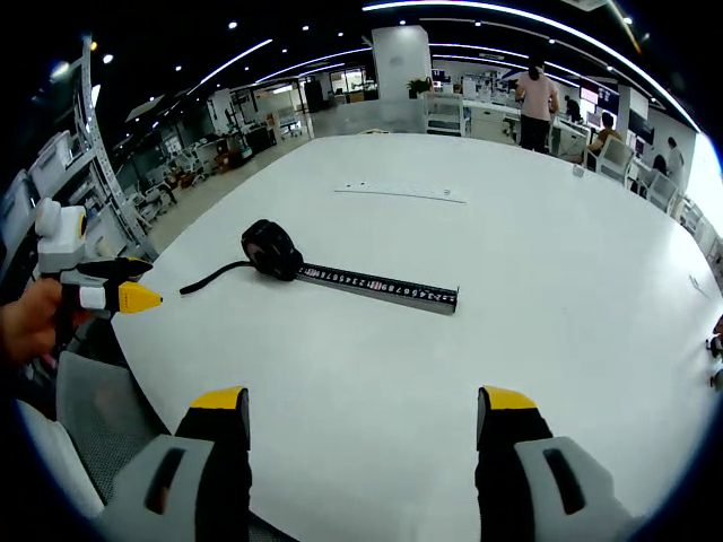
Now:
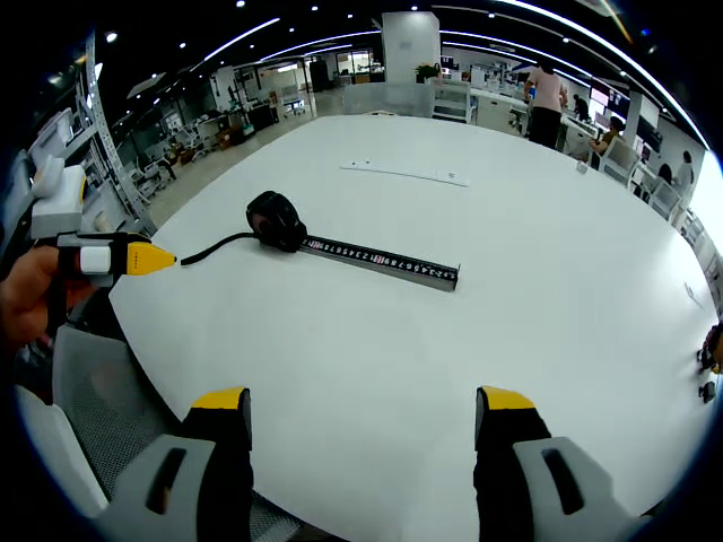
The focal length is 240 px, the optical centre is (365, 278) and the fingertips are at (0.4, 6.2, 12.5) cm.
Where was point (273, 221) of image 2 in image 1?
[268, 251]
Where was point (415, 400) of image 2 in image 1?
[416, 422]
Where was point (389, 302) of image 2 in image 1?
[387, 328]
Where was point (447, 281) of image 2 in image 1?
[446, 305]
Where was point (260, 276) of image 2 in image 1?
[257, 304]
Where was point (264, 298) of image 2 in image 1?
[262, 327]
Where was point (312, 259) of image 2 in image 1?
[309, 287]
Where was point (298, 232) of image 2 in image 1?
[294, 260]
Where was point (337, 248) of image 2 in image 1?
[333, 276]
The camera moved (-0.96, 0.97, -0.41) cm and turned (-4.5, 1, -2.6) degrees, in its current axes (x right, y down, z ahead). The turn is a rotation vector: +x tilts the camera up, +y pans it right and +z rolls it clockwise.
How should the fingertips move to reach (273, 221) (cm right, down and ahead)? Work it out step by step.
Match in image 1: (268, 251)
Lens distortion: small
Without the rotation = (268, 251) rotated by (4.5, -1, 2.6) degrees = (264, 227)
Disparity in x = 264 − 273 = -9 px, too small to triangulate
Depth by eye ≈ 30.7 cm
Right of the camera ≈ -12.7 cm
Down from the camera ≈ -7.9 cm
Offset = (right, down, depth) − fingertips = (-12.7, -7.9, 30.7) − (0.4, 6.2, 12.5) = (-13.1, -14.1, 18.2) cm
Between the fingers? no
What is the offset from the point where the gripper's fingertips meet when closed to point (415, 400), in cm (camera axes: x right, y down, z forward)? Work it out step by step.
Match in image 1: (416, 422)
Lens distortion: too large to triangulate
Depth by eye ≈ 20.3 cm
Right of the camera ≈ 4.7 cm
Down from the camera ≈ 11.5 cm
Offset = (right, down, depth) − fingertips = (4.7, 11.5, 20.3) − (0.4, 6.2, 12.5) = (4.3, 5.3, 7.8) cm
Between the fingers? no
